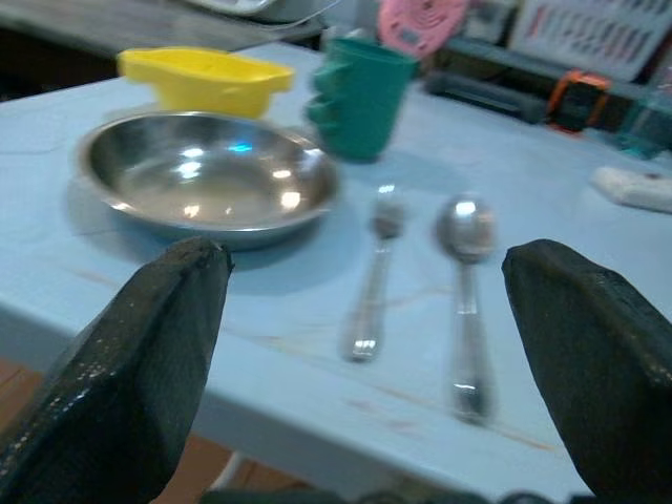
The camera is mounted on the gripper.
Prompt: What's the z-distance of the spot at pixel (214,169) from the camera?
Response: approximately 302 mm

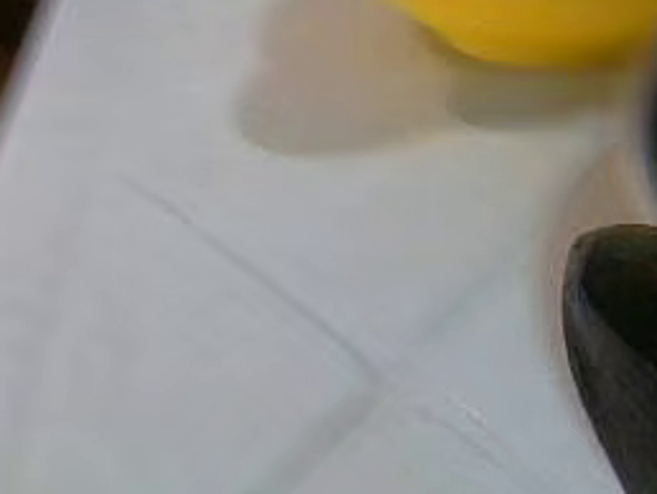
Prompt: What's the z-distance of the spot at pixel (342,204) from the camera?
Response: approximately 226 mm

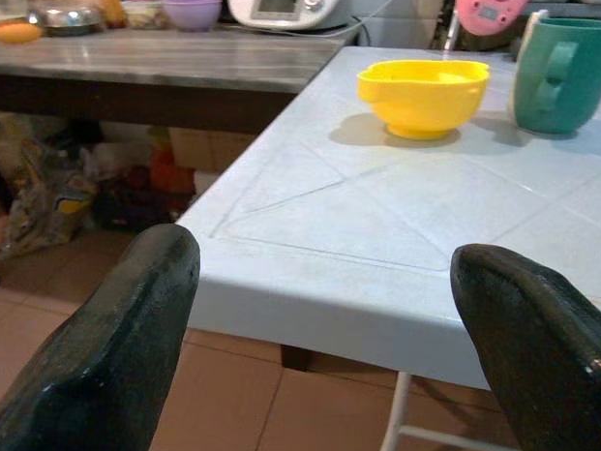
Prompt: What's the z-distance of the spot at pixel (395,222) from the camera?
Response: approximately 245 mm

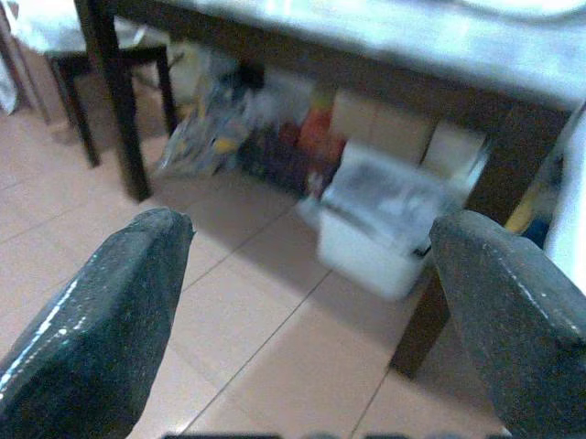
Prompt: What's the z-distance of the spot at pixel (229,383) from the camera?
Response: approximately 835 mm

